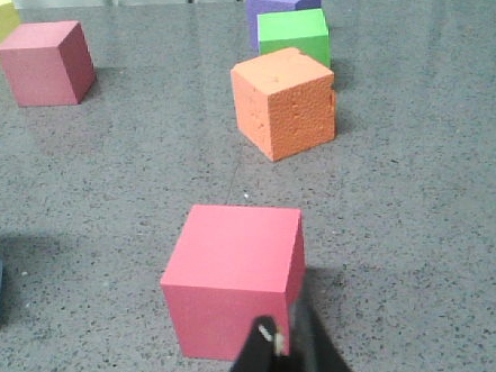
(1) Hey, how wide's the pink cube at <46, 61>?
(A) 1.0 inches
(B) 1.8 inches
(C) 0.5 inches
(D) 3.3 inches
Solution: (D) 3.3 inches
(2) How far away does the block at <236, 265> sit from the point where this was shot?
(A) 10.8 inches
(B) 18.1 inches
(C) 3.8 inches
(D) 6.4 inches
Solution: (A) 10.8 inches
(3) Need depth of the pink cube at <46, 61> from the camera.
(A) 20.2 inches
(B) 9.5 inches
Solution: (A) 20.2 inches
